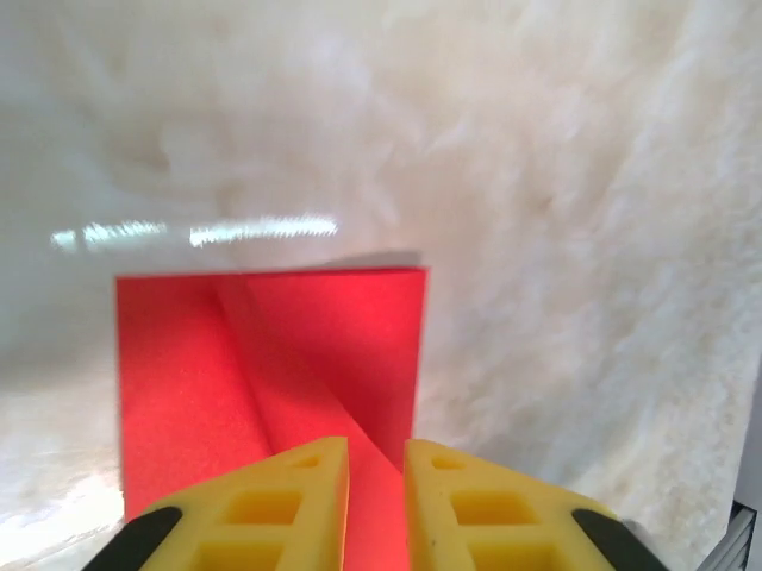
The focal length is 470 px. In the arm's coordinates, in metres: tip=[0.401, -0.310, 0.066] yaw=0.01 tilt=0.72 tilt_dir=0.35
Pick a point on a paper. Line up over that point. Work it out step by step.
Paper: at (298, 344)
Going straight down, the gripper lands at: (262, 379)
Offset right in the image ~ 0.011 m
Offset up in the image ~ 0.008 m
Image right, in the arm's axes = (cos(yaw), sin(yaw)) = (cos(0.01), sin(0.01)) = (1.000, 0.010)
Image up, in the arm's axes = (-sin(yaw), cos(yaw)) = (-0.010, 1.000)
Move = offset right * image right + offset up * image up = 0.011 * (1.000, 0.010) + 0.008 * (-0.010, 1.000) = (0.011, 0.008) m
Goal = tip + move = (0.401, -0.310) + (0.011, 0.008) = (0.412, -0.302) m
Distance to move = sqrt(0.011**2 + 0.008**2) = 0.014 m
Already lined up (within 0.02 m)? 0.014 < 0.02, so yes
